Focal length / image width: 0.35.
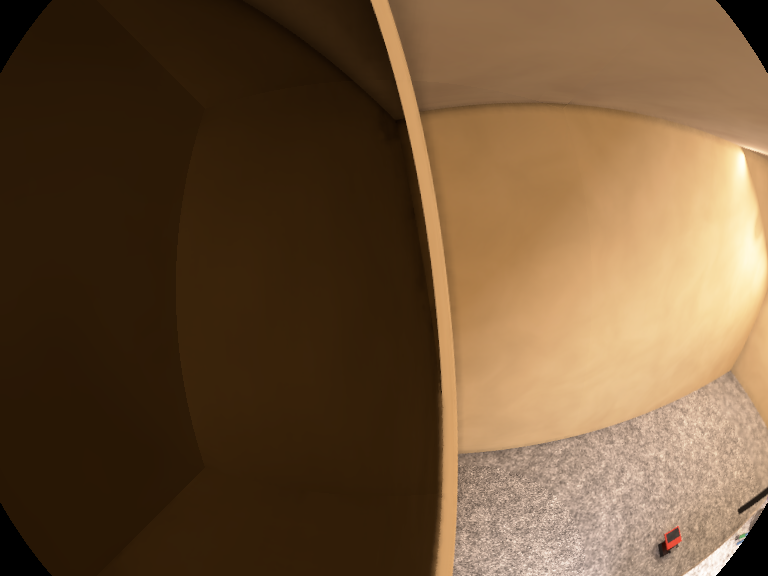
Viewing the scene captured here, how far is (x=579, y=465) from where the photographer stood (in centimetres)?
134.1

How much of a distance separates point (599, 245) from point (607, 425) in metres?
1.78

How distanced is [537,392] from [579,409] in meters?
0.52

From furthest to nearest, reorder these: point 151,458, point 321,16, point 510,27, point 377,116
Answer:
point 377,116
point 510,27
point 321,16
point 151,458

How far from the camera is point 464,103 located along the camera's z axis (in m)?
0.73

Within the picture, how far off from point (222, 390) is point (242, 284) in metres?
0.06

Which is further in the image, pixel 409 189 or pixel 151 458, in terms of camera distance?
pixel 409 189

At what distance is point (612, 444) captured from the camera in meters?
1.34

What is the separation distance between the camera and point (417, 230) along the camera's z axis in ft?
3.69

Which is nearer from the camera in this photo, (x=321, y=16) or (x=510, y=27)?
(x=321, y=16)

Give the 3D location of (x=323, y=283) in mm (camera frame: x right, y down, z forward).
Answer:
(-51, -4, 219)

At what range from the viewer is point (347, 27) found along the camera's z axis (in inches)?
7.29

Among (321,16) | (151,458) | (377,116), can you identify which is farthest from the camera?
(377,116)

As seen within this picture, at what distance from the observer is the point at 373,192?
0.43 m

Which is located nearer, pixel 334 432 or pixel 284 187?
pixel 284 187

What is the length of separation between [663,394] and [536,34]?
280.6 centimetres

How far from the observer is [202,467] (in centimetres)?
7.6

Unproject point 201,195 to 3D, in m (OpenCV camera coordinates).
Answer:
(-0.085, -0.043, 0.098)

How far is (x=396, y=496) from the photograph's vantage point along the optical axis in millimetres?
347

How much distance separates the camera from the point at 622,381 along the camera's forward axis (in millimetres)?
1240

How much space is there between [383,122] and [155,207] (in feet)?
2.29

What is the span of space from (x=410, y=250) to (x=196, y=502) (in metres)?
0.78

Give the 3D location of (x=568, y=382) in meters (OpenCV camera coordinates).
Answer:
(1.149, 0.589, 1.299)
